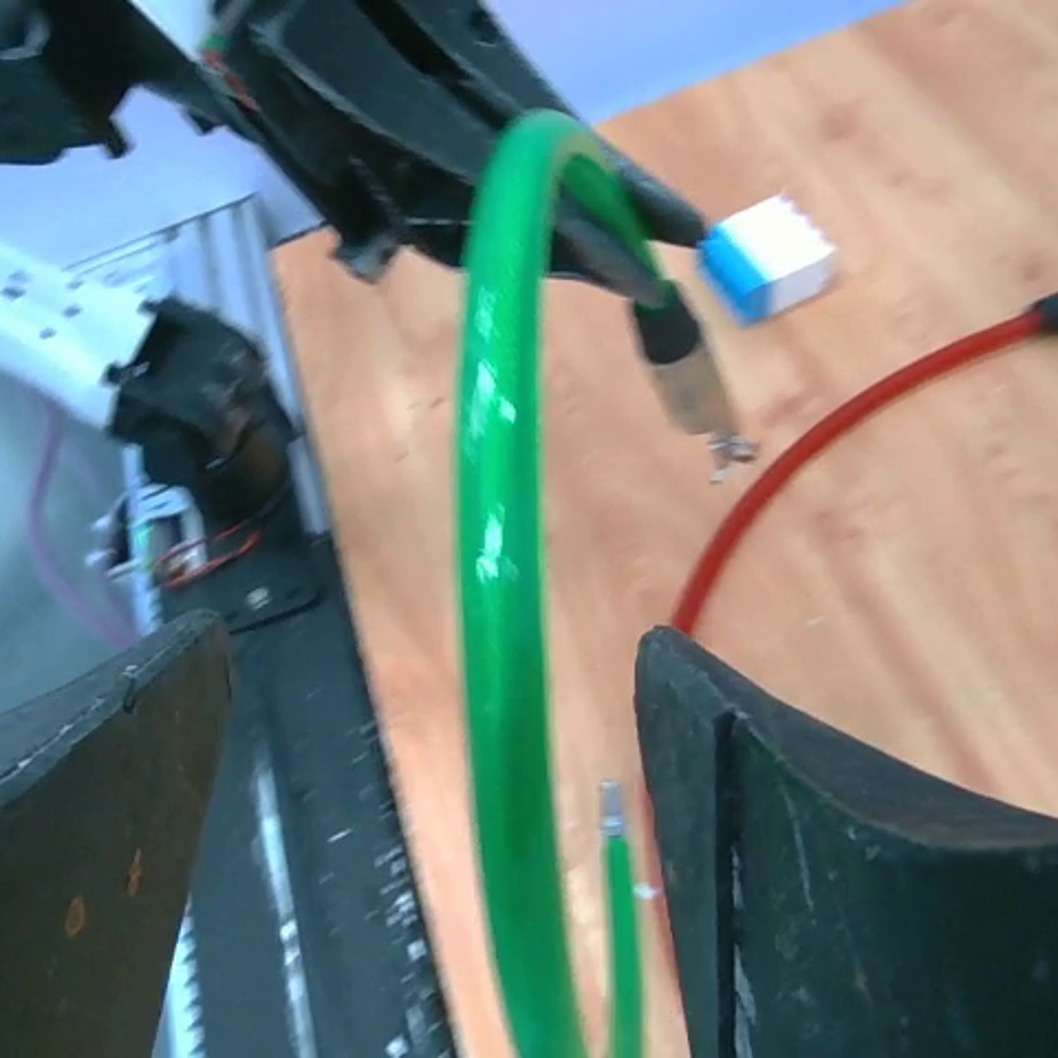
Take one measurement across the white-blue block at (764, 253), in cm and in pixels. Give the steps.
True size ≈ 7.1 cm
Opposite edges: (743, 210), (790, 305)
Size in pixels = √((790 - 743)² + (305 - 210)²) = 106 px
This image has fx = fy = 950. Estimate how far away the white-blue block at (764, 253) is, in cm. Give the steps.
Distance = focal length · true size / size in pixels = 950 · 7.1 / 106 = 63.6 cm
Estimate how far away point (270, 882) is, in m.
0.488
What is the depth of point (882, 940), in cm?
6.1
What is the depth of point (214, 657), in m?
0.143
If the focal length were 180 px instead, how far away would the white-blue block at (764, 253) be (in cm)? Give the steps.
Distance = focal length · true size / size in pixels = 180 · 7.1 / 106 = 12.1 cm
